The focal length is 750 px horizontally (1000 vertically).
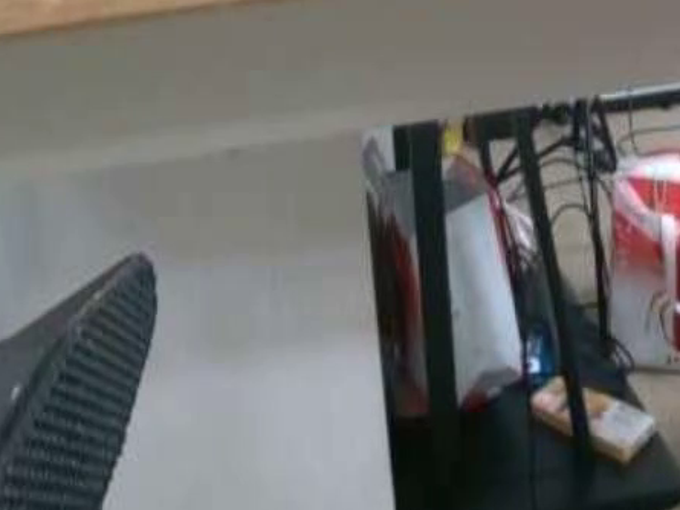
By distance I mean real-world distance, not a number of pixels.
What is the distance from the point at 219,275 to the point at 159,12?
729mm

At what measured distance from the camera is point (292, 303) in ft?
2.941

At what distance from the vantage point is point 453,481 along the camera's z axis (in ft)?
3.669

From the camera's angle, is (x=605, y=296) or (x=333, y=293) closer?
(x=333, y=293)

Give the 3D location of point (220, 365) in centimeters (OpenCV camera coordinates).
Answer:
(-14.0, 9.9, 91.6)

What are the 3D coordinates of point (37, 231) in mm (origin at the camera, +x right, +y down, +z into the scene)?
(-341, -21, 870)

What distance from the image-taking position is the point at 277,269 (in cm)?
88.5

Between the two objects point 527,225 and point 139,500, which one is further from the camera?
point 527,225

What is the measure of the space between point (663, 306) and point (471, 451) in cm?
46.0

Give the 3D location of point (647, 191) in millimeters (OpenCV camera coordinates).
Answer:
(574, -88, 1344)

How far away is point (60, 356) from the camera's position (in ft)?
0.308

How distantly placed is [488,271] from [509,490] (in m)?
0.246

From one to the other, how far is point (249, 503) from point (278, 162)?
1.113ft

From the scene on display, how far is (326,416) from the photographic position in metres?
0.937

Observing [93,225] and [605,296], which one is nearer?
[93,225]

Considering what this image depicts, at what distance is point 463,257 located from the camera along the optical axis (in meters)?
1.121

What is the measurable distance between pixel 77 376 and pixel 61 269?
2.736 ft

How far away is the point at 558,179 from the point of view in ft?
6.699

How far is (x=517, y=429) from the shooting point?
119.5cm

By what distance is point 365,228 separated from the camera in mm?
870

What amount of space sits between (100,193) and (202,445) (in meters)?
0.265
